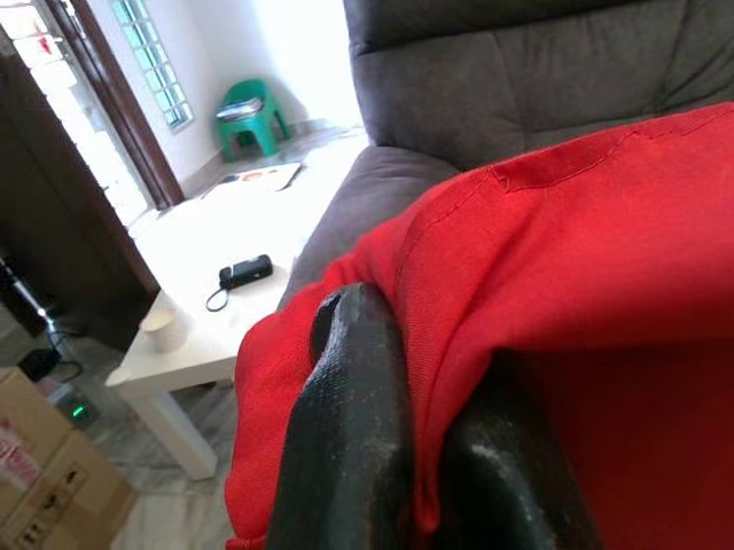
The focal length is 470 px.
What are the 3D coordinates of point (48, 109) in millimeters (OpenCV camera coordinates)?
(-589, -301, 854)

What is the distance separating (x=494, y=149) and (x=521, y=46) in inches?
7.04

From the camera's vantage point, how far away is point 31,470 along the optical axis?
0.806 m

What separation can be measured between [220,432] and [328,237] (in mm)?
706

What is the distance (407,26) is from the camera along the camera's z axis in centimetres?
83.1

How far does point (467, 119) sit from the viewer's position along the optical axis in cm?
83.4

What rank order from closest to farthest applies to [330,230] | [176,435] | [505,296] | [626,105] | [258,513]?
1. [505,296]
2. [258,513]
3. [330,230]
4. [626,105]
5. [176,435]

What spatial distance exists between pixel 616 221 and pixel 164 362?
883 millimetres

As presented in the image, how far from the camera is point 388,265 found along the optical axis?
8.1 cm

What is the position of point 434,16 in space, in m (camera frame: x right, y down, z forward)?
(0.113, -0.452, 0.816)

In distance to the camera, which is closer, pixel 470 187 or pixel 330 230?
pixel 470 187

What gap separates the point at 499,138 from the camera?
83.4 centimetres

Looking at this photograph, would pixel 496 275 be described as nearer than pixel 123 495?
Yes

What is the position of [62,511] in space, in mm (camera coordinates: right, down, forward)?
(-557, 433, 844)

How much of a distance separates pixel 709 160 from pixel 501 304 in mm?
37

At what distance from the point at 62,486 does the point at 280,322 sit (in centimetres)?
98.1

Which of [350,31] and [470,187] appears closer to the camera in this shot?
[470,187]

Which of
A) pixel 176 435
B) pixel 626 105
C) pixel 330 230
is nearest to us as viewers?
pixel 330 230

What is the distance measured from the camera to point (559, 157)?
73mm

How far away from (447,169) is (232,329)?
1.608ft

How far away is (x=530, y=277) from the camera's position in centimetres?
6.1

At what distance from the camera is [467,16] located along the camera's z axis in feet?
2.655

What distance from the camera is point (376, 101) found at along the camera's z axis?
872mm
